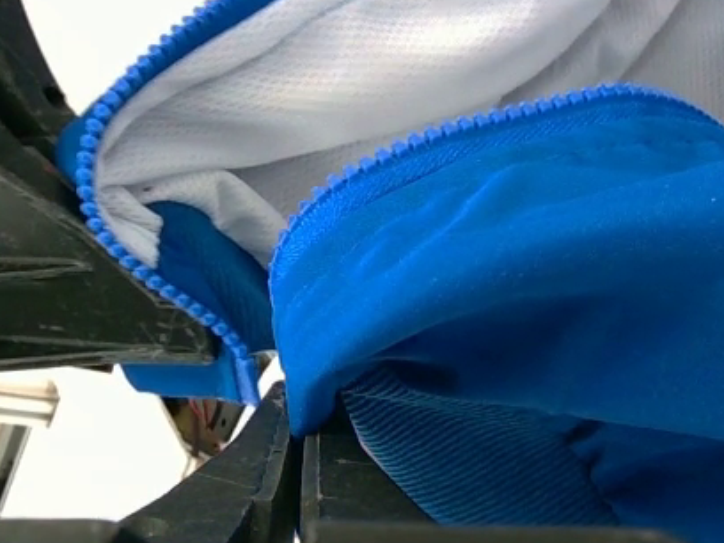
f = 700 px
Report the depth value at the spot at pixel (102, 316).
16.8 centimetres
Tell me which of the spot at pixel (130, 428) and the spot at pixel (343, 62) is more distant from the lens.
the spot at pixel (130, 428)
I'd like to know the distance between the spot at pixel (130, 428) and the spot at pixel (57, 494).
18.9 centimetres
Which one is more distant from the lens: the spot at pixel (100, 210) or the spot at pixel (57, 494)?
the spot at pixel (57, 494)
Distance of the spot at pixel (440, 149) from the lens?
13.5 centimetres
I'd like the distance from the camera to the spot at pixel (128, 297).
16.6 centimetres
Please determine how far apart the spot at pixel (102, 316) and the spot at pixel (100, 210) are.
3.4 centimetres
